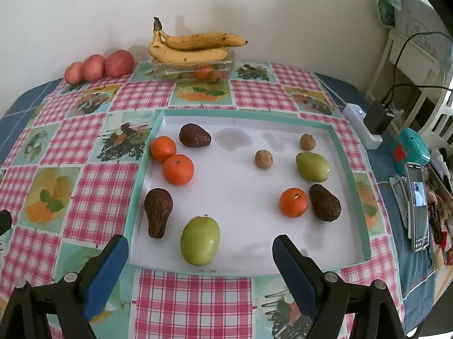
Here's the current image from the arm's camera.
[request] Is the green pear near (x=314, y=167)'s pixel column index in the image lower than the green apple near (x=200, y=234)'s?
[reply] no
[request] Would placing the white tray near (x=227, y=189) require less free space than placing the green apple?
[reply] no
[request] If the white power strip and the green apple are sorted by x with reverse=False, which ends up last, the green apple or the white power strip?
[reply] the white power strip
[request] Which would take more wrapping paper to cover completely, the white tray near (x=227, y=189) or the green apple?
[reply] the white tray
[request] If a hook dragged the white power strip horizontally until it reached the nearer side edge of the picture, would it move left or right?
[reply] right
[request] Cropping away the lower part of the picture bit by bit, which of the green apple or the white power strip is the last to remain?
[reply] the white power strip
